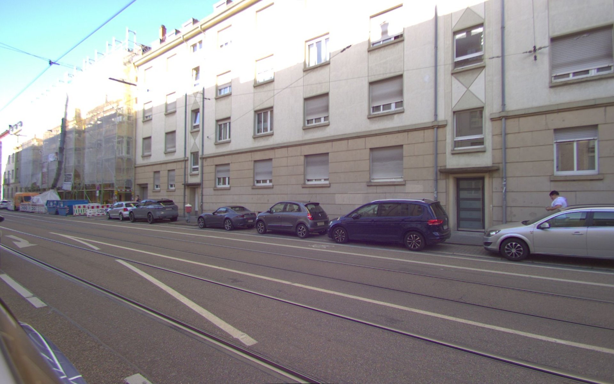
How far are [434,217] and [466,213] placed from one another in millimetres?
4353

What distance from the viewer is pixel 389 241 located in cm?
1079

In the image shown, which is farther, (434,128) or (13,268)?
(434,128)

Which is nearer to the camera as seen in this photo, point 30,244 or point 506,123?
point 30,244

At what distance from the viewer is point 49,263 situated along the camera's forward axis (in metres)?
7.33

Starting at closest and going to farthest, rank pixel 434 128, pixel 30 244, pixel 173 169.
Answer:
pixel 30 244, pixel 434 128, pixel 173 169

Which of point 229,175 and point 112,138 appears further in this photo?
point 112,138

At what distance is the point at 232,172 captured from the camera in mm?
22078

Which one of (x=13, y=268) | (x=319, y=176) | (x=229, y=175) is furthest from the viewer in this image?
(x=229, y=175)

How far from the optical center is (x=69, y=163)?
3765 cm

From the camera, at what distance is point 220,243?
11059 mm

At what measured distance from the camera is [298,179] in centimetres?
1839

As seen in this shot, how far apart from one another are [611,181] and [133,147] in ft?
111

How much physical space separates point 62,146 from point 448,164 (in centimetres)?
4304

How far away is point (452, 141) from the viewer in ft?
43.7

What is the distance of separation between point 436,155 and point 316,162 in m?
6.58

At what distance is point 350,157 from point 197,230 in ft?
29.6

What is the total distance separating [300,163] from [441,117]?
778 centimetres

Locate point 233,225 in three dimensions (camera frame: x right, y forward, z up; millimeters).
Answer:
(-3483, 16226, -1728)

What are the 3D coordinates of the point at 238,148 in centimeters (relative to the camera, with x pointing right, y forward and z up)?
(-439, 2183, 282)

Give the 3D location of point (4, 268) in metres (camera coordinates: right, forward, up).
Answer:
(-6.42, 6.88, -1.62)

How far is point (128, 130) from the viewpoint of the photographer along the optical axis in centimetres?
3145

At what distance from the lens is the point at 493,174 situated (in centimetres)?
1238
